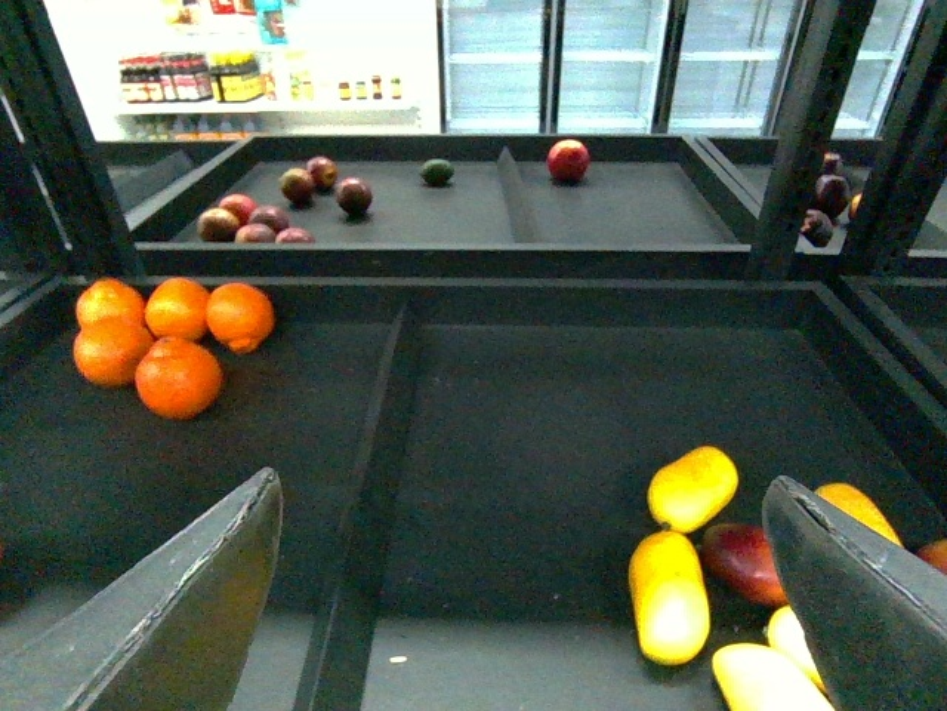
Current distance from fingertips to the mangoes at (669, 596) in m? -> 0.445 metres.
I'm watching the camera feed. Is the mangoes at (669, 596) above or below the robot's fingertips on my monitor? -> Below.
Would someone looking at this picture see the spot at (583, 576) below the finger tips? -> Yes.
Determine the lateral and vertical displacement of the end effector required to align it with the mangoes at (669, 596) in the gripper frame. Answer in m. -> Right by 0.152 metres, down by 0.338 metres.
